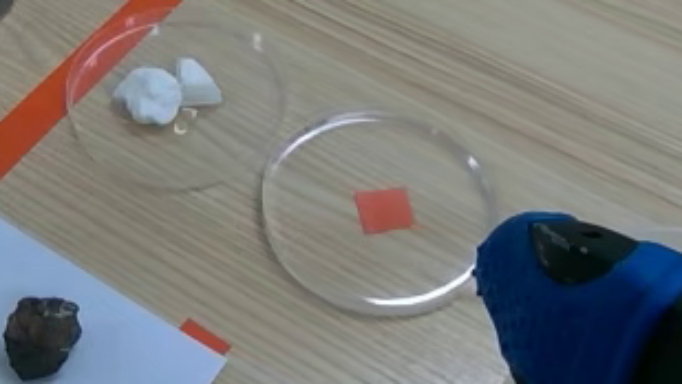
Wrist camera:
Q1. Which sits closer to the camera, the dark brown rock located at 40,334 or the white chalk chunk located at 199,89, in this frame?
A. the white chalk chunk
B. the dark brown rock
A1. B

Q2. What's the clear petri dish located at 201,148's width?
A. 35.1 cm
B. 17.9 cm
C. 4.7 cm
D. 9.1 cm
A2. D

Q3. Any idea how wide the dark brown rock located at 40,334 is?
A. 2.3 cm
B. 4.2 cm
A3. A

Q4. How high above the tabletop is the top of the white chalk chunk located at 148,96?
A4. 1.5 cm

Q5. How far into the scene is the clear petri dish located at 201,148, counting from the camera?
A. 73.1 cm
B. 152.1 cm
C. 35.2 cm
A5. C

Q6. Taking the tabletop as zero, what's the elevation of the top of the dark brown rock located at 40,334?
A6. 2.1 cm

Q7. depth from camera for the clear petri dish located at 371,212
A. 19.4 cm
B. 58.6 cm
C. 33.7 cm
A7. C

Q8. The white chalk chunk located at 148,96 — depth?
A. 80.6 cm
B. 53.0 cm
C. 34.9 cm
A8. C

